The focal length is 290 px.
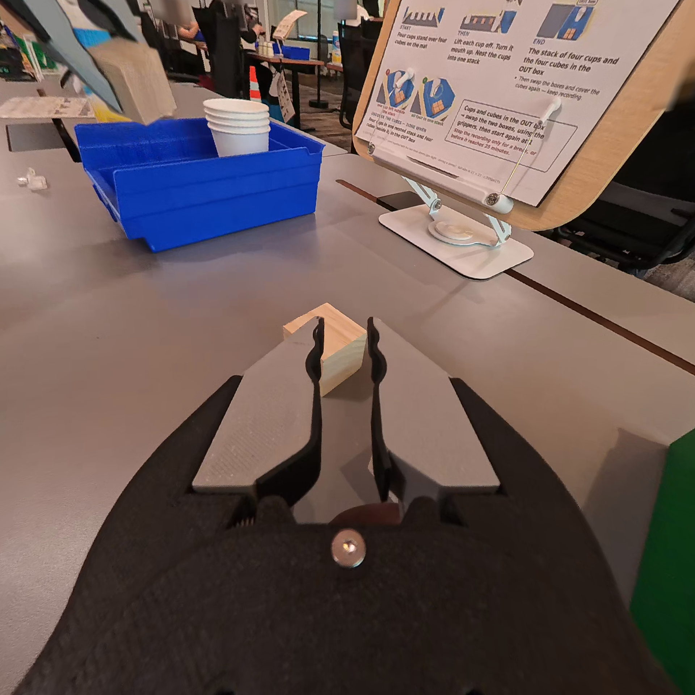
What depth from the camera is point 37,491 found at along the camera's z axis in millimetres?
189

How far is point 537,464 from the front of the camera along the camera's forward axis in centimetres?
6.8

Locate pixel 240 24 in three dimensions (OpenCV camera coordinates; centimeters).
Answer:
(-129.2, -391.5, 353.3)

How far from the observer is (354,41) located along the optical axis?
7.229 feet

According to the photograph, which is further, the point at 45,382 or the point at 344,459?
the point at 45,382

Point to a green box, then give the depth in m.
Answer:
[669,564], 0.166 m

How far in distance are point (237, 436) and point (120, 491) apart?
18.6 cm

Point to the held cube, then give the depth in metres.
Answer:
[135,83], 0.298 metres

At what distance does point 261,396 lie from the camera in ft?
0.283

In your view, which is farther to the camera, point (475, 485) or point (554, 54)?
point (554, 54)

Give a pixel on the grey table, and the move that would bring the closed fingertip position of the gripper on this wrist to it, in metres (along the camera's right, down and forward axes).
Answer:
(150,338), offset (-0.192, 0.006, 0.133)

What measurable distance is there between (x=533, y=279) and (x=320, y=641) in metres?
0.486

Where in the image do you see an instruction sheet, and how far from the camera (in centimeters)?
(489, 113), 31.1 centimeters

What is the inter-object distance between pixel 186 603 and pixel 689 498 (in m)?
0.285

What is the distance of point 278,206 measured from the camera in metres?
0.458

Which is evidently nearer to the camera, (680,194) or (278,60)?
(680,194)

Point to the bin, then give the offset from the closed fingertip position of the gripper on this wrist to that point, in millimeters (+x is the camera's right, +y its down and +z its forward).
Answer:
(210, 195), offset (-178, -184, 228)

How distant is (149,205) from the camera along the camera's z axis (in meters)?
0.344

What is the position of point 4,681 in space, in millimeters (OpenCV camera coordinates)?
(-159, 155, 135)

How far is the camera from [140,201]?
0.336 metres

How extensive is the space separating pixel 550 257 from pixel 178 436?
1.862ft

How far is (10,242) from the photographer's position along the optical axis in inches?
14.86

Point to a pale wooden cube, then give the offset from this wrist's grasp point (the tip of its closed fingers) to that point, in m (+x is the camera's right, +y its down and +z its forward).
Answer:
[340, 349], offset (-0.005, 0.016, 0.077)
